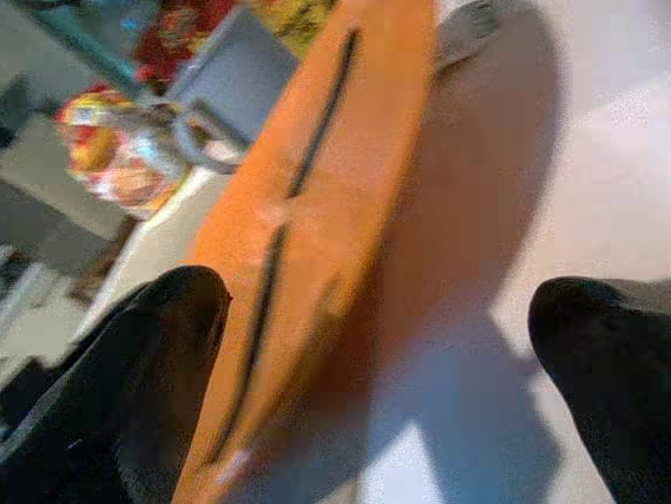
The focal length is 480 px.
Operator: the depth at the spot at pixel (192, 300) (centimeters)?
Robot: 8.9
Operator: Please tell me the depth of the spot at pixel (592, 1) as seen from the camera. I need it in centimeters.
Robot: 15.1
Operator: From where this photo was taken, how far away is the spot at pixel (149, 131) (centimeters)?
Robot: 56.8
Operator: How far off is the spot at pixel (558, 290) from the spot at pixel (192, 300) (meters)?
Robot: 0.068
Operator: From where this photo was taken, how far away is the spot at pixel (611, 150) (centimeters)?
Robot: 11.6
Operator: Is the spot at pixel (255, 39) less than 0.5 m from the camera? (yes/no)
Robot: yes
